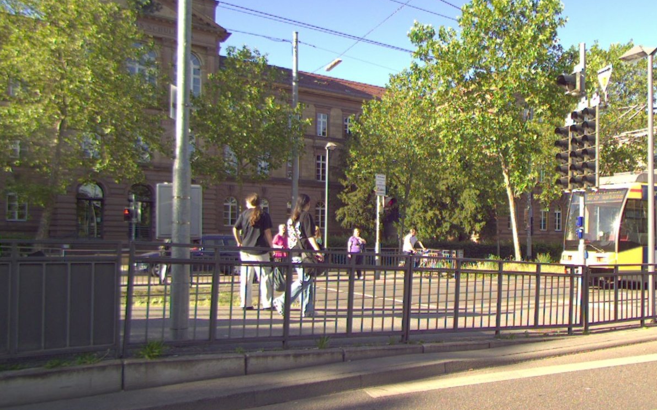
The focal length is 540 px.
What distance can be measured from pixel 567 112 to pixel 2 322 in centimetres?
1040

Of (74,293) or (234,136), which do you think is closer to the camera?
(74,293)

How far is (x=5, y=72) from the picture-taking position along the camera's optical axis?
23837mm

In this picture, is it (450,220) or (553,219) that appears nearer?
(553,219)

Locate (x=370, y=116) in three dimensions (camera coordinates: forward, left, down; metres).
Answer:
(33.88, -2.69, -5.27)

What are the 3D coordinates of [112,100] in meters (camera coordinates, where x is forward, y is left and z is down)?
(23.23, 8.37, -3.94)

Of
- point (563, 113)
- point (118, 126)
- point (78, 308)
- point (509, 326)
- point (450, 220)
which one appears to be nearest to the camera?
point (78, 308)

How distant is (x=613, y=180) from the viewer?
14031mm

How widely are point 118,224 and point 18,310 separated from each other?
4328 centimetres

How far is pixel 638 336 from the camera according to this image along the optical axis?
22.9ft

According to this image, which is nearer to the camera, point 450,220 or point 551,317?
point 551,317

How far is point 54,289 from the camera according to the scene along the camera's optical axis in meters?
4.56

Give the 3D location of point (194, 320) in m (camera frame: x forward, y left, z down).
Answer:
(6.63, 1.54, 1.31)

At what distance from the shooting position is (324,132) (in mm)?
58223

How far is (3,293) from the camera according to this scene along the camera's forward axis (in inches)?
172

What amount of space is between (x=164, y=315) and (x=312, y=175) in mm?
52165

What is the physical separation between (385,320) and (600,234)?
9256 mm

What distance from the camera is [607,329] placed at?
23.8 ft

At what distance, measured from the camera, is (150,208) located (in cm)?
530

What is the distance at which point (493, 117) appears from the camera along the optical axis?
858 inches

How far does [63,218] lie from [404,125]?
90.6ft

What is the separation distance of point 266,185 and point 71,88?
106 feet

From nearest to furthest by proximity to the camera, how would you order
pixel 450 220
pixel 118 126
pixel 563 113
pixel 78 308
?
1. pixel 78 308
2. pixel 563 113
3. pixel 118 126
4. pixel 450 220
